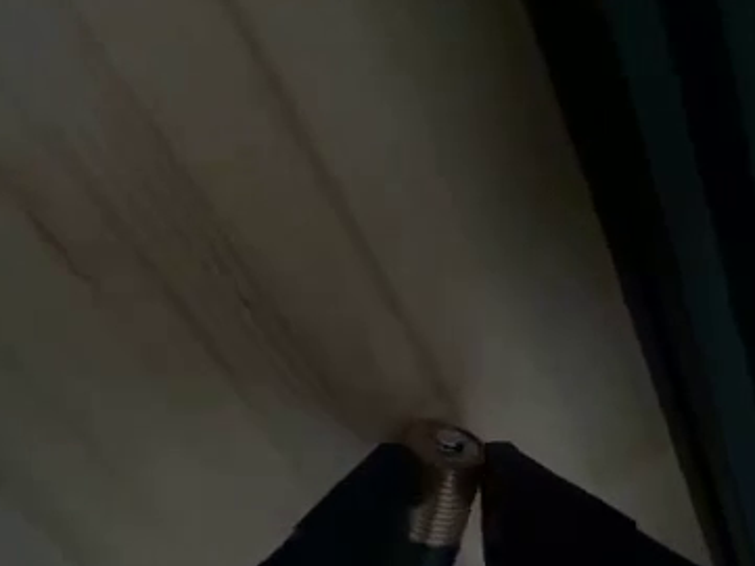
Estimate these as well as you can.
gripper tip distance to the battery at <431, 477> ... 0.006 m
